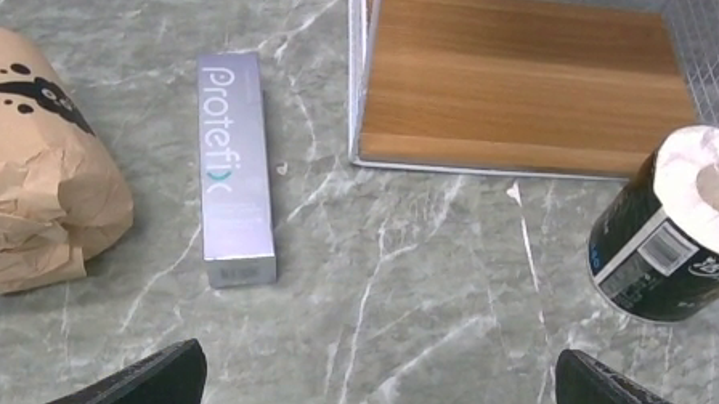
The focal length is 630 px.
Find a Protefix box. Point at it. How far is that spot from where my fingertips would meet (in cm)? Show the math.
Where the fingertips would meet: pixel (377, 361), depth ≈ 14.9 cm
Protefix box: pixel (236, 170), depth ≈ 40.9 cm
Forward = object depth − fingertip depth = 40.9 − 14.9 = 26.0 cm
Right of the fingertips ≈ -10.2 cm
Down from the fingertips ≈ -9.3 cm
Distance = √(forward² + right² + down²) = √(26.0² + (-10.2)² + (-9.3)²) = 29.4 cm
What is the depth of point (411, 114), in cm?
48.7
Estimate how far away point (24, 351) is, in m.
0.375
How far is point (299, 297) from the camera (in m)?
0.419
